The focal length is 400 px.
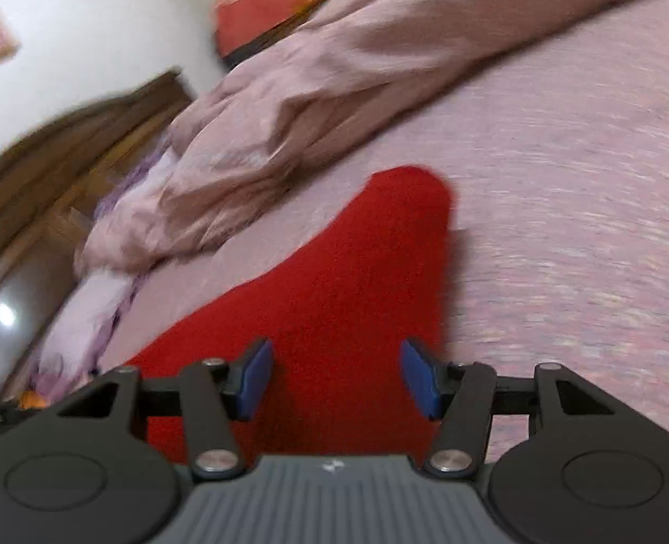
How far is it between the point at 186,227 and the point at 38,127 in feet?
3.77

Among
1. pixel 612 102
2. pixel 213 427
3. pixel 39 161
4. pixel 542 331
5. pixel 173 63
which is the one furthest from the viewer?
pixel 173 63

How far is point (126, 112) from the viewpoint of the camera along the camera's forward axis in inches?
63.23

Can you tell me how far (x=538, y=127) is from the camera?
0.33 metres

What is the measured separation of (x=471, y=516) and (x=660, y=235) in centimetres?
21.9

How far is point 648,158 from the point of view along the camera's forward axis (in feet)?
0.70

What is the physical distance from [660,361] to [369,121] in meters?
0.51

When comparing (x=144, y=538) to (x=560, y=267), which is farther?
(x=560, y=267)

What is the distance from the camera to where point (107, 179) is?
54.41 inches

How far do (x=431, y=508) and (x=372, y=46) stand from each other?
0.58 m

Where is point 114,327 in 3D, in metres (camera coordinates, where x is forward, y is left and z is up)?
(0.769, 0.476, -0.125)

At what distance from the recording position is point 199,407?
0.07 m

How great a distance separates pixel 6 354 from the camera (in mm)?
887

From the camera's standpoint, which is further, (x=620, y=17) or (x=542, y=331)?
(x=620, y=17)

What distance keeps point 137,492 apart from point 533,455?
0.204 ft

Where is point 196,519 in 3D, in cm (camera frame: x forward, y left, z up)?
(4.5, 1.9, -3.4)

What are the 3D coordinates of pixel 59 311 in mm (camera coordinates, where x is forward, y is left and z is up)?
(1037, 861, -136)

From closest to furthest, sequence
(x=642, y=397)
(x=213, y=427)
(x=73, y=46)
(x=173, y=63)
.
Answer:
(x=213, y=427) < (x=642, y=397) < (x=73, y=46) < (x=173, y=63)

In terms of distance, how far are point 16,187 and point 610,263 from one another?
65.22 inches

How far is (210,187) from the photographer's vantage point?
2.167ft

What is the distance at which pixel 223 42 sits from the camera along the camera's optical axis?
7.208ft

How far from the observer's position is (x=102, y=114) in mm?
1487

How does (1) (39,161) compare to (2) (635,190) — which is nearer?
(2) (635,190)
